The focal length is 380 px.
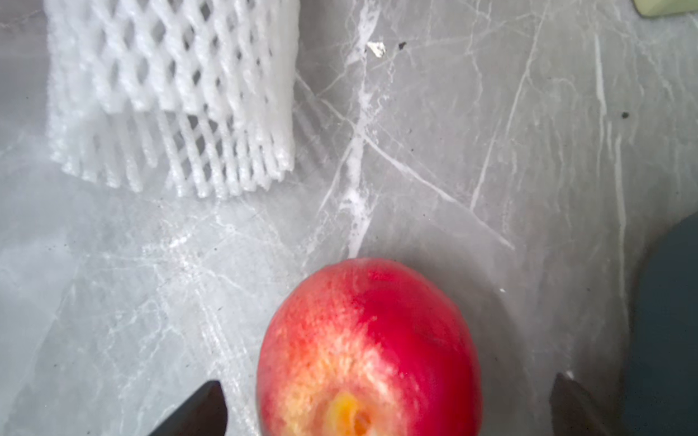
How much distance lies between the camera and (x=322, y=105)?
15.0 centimetres

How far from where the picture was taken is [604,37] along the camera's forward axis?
0.142 metres

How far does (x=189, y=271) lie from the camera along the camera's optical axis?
148mm

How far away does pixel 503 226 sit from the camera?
0.459 feet

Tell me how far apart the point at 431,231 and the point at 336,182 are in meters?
0.041

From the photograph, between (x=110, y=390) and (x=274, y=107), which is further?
(x=110, y=390)

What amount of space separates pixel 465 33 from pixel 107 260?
0.529ft

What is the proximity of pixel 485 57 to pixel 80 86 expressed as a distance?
5.33 inches

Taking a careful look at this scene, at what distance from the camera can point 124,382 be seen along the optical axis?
0.482 ft

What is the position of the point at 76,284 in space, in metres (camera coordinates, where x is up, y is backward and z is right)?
(-0.022, -0.151, -0.098)

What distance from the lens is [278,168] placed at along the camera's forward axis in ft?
0.432

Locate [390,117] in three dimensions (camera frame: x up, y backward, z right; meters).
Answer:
(0.038, -0.147, 0.017)

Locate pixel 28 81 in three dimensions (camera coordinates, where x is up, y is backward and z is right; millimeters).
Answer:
(51, -160, -126)

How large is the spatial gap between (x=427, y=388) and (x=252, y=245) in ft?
0.267

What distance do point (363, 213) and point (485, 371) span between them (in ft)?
0.229

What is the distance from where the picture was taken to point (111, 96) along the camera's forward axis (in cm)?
10.2

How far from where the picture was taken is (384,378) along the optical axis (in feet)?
0.312

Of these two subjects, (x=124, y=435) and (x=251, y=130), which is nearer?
(x=251, y=130)

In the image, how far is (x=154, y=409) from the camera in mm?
145

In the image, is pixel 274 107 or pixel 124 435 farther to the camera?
pixel 124 435

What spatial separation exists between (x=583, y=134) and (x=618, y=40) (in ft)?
0.140
